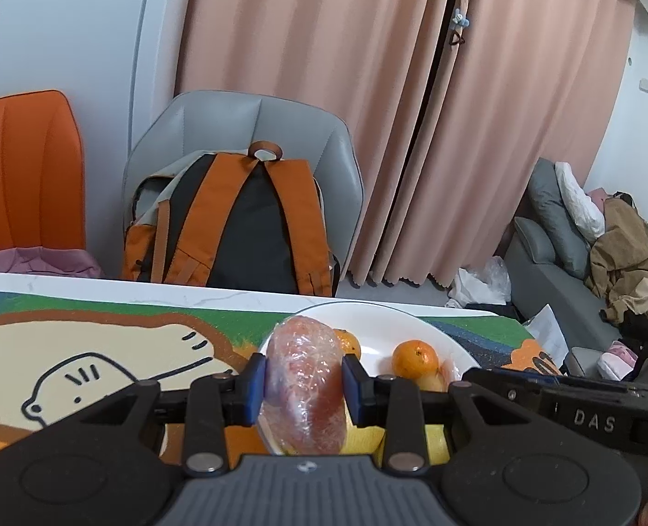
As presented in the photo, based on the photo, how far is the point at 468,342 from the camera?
38.0 centimetres

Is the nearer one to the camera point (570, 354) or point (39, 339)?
point (39, 339)

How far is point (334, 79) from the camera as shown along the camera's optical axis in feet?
3.971

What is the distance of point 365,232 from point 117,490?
5.274 ft

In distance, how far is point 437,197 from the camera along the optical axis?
158.8 centimetres

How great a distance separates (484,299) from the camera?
5.848ft

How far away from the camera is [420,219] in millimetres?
1633

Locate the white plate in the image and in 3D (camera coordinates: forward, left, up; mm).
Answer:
(382, 322), at (321, -56, -57)

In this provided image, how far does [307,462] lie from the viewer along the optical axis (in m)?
0.058

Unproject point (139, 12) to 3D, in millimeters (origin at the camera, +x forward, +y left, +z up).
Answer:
(571, 431, 617)

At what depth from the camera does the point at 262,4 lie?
0.992 m

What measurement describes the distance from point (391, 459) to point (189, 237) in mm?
515

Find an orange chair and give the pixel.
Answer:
(9, 175)

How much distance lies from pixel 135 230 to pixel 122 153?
375 mm

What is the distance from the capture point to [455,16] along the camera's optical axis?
1097 mm

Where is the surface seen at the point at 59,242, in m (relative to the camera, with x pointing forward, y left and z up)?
(0.668, 0.656, 0.061)

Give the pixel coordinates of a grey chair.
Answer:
(259, 115)

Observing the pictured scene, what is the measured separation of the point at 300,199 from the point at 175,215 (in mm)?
217

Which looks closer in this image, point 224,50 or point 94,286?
point 94,286

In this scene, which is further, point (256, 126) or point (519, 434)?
point (256, 126)
